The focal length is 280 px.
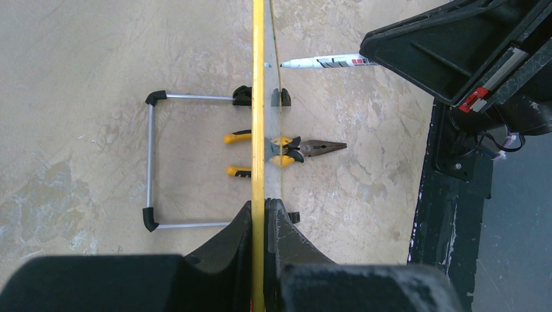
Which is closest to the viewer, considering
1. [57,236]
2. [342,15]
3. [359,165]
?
[57,236]

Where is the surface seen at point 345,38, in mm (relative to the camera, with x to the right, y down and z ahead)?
(98, -181, 418)

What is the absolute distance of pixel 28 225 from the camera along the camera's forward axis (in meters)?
0.274

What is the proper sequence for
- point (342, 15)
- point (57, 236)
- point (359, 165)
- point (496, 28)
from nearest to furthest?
point (496, 28), point (57, 236), point (359, 165), point (342, 15)

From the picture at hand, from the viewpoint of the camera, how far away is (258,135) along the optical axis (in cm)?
12.6

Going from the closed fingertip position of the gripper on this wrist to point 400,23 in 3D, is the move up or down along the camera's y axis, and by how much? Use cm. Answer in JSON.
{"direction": "up", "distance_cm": 12.6}

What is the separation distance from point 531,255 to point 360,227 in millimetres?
299

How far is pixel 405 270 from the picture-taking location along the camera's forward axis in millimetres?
33

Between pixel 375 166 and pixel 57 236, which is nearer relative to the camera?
pixel 57 236

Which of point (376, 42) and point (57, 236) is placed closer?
point (376, 42)

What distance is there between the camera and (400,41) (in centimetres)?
20.2

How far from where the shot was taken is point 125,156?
1.011ft

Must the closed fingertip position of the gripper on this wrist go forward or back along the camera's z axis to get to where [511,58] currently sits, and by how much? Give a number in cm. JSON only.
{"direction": "forward", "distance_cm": 2.7}

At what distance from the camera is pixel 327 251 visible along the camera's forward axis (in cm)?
35.2

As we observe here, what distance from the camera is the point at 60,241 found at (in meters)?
0.279

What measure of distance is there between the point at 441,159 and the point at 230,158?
1.028 feet

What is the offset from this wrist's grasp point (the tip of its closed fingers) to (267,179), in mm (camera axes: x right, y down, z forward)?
(2, -14, -9)

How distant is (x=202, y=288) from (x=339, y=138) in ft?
1.169

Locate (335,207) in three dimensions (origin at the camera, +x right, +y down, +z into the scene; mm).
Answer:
(72, 64, 365)

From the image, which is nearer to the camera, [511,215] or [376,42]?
[376,42]

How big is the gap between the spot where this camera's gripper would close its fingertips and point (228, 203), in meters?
0.191

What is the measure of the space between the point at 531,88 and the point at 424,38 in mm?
84

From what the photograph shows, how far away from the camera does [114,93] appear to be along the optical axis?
31.7cm

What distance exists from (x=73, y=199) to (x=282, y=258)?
11.96 inches

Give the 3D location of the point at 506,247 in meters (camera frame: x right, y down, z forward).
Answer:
(0.346, 0.136, 0.422)

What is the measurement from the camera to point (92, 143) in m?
0.302

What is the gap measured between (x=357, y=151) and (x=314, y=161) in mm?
68
